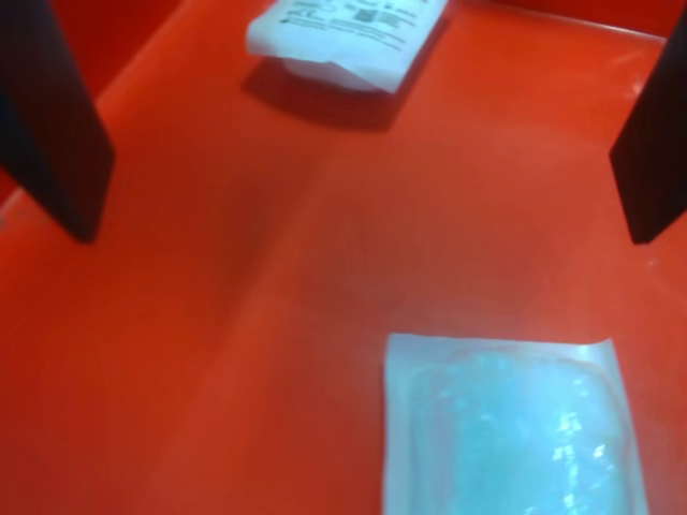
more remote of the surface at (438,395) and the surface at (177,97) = The surface at (177,97)
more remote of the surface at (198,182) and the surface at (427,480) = The surface at (198,182)
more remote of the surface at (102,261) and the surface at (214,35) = The surface at (214,35)
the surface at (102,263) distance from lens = 23.7 centimetres
